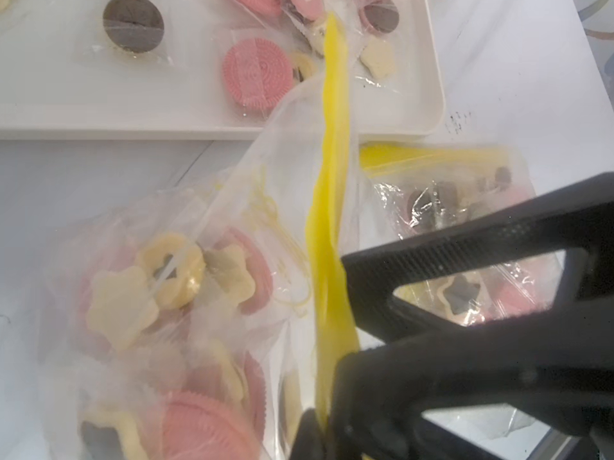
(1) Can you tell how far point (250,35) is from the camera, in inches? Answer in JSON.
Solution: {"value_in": 10.3}
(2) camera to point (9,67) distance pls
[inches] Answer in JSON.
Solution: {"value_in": 8.2}
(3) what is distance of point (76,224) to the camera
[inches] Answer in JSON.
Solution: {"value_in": 8.7}
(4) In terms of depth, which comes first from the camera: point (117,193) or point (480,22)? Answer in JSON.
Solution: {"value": "point (117,193)"}
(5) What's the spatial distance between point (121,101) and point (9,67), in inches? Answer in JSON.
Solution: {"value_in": 2.0}
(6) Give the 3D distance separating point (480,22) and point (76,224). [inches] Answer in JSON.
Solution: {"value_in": 15.0}
